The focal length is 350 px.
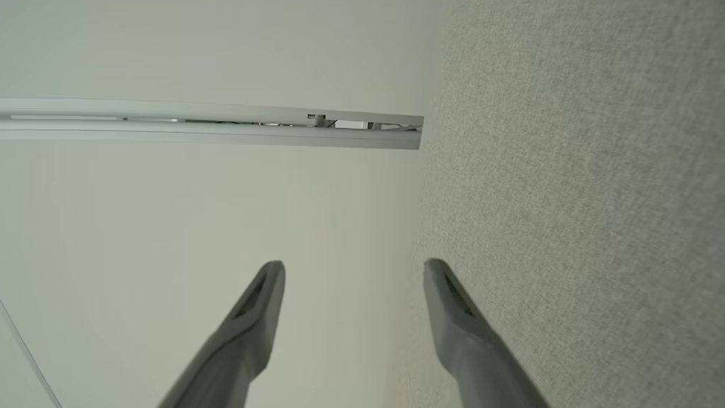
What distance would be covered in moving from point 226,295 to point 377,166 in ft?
1.542

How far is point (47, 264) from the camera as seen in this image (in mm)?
720

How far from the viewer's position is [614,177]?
13.4cm

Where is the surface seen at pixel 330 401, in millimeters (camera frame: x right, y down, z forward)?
(-94, 586, 972)

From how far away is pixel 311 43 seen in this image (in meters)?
0.643

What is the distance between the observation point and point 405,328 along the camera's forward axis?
0.406 m

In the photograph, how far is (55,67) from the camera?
0.601 m

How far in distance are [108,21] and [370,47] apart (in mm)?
449

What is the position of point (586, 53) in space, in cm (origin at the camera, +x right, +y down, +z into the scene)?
(9.4, -6.3, 15.3)

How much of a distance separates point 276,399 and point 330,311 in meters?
0.352

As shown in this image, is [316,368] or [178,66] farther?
[316,368]

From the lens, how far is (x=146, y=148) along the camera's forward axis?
2.196 ft

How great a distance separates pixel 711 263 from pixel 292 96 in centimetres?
65.7

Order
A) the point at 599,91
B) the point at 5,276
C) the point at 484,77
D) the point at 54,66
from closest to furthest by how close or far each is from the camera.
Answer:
the point at 599,91, the point at 484,77, the point at 54,66, the point at 5,276

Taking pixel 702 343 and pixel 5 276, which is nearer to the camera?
pixel 702 343

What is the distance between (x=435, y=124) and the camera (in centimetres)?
36.0

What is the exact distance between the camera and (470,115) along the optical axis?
26.3 cm
